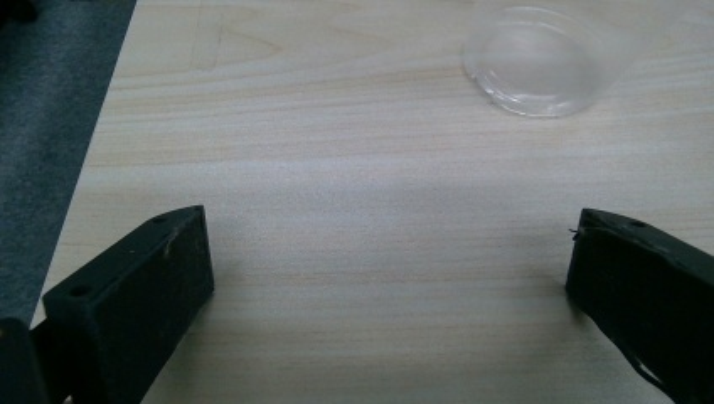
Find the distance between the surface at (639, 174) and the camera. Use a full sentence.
The camera is separated from the surface at (639, 174) by 11.1 cm.

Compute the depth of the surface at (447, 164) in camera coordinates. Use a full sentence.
Relative to the camera, the surface at (447, 164) sits at a depth of 11.3 cm.

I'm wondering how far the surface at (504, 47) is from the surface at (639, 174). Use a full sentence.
The vector from the surface at (639, 174) to the surface at (504, 47) has a length of 6.2 cm.

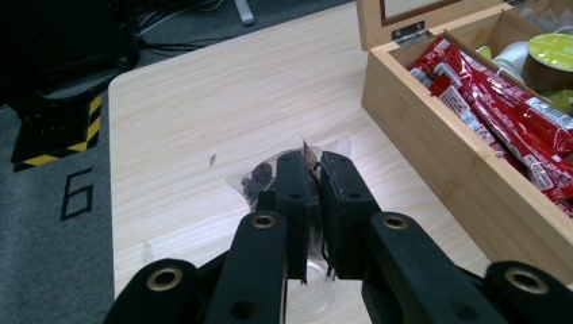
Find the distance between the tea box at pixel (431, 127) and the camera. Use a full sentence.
The camera is separated from the tea box at pixel (431, 127) by 24.0 cm.

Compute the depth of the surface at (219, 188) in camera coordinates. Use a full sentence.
Relative to the camera, the surface at (219, 188) sits at a depth of 29.9 cm.

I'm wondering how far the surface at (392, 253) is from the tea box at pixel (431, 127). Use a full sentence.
The vector from the tea box at pixel (431, 127) to the surface at (392, 253) has a length of 20.9 cm.

